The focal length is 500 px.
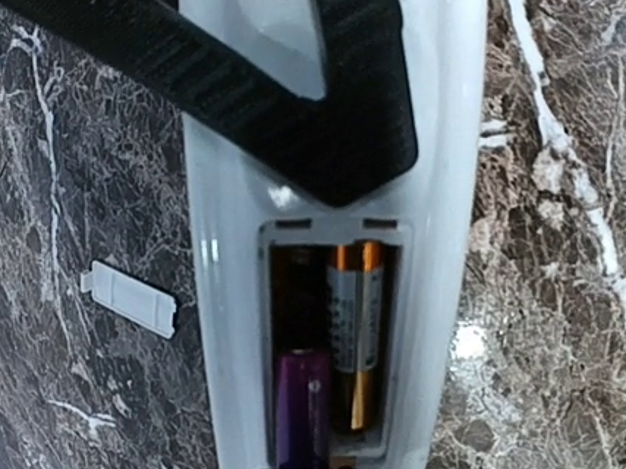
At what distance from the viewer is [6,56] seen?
0.24 metres

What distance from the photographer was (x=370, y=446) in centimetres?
9.7

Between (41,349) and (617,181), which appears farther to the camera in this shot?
(41,349)

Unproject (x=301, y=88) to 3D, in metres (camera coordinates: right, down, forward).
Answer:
(-0.002, -0.020, 0.067)

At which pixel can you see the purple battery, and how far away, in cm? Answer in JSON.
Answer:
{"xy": [301, 418], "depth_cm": 8.5}

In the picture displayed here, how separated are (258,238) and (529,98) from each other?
0.12 meters

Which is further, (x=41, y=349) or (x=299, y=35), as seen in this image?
(x=41, y=349)

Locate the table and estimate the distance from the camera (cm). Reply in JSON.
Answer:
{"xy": [600, 235], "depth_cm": 15.2}

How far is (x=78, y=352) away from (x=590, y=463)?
10.97 inches

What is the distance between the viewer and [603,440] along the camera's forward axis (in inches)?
6.62

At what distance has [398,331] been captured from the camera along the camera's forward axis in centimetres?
8.7

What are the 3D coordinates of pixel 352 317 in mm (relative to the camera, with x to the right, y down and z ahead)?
(7, 14, 85)

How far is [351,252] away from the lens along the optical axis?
80 millimetres

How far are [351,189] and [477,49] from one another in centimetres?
2.9

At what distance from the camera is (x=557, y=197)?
15.5 cm

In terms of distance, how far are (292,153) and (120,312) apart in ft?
0.69

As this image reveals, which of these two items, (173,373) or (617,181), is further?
(173,373)

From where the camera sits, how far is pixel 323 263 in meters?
0.08

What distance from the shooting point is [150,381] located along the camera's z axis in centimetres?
25.7
